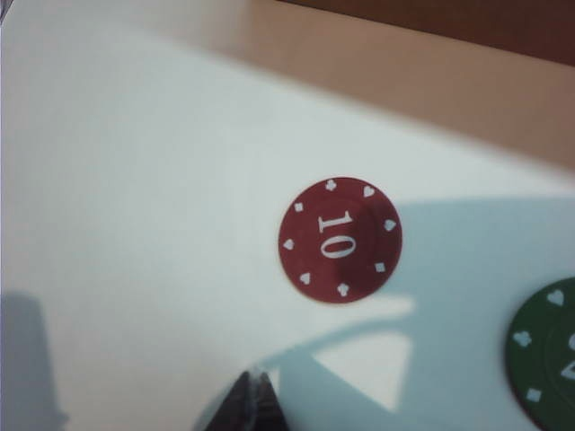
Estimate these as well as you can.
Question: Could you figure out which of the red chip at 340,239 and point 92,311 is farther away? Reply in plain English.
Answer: Of the red chip at 340,239 and point 92,311, the camera is farther from point 92,311.

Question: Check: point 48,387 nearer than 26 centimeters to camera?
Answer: Yes

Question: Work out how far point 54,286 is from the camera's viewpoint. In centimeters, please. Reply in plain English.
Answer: Point 54,286 sits 17.3 centimeters from the camera.

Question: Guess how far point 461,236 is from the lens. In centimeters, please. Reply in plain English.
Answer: In this image, the depth of point 461,236 is roughly 11.1 centimeters.

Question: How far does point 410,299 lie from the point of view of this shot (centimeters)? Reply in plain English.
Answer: The depth of point 410,299 is 11.3 centimeters.

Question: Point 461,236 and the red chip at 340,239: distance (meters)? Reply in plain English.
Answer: In the real scene, point 461,236 and the red chip at 340,239 are separated by 0.034 meters, point to point.

